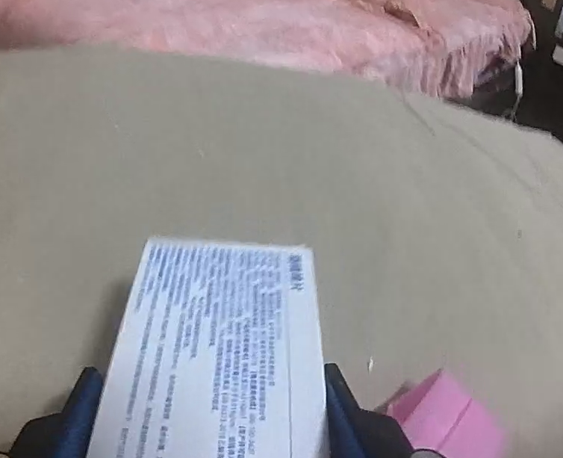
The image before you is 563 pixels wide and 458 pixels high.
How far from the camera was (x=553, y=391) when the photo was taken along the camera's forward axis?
0.172 meters

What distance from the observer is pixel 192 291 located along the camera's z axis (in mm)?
129

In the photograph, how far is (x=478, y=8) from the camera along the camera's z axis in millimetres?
1356

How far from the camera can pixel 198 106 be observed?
28.8 centimetres

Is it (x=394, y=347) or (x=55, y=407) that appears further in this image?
(x=394, y=347)

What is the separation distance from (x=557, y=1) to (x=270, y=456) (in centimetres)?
223.8

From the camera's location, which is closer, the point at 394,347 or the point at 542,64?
the point at 394,347

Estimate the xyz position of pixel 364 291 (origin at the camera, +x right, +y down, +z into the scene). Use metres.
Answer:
(0.036, 0.026, 0.194)

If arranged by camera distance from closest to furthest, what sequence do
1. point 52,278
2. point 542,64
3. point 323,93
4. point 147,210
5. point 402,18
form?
point 52,278 < point 147,210 < point 323,93 < point 402,18 < point 542,64

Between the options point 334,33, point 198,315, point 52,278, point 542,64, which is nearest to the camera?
point 198,315

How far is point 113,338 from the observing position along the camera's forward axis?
0.151m

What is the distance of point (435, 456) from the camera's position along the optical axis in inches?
3.09

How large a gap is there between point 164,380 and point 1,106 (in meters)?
0.251

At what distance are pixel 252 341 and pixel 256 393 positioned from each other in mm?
16

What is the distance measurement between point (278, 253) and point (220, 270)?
2.0 cm

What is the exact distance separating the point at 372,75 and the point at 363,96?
0.403m

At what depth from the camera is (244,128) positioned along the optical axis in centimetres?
27.7

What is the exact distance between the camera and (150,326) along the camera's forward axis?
4.57 inches

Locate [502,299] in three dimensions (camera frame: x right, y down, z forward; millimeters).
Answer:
(111, 33, 208)

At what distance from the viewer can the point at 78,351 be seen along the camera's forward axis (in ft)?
0.473

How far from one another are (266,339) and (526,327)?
14.9 cm

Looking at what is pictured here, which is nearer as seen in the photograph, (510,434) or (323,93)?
(510,434)

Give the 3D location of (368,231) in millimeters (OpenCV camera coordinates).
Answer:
(43, 1, 225)
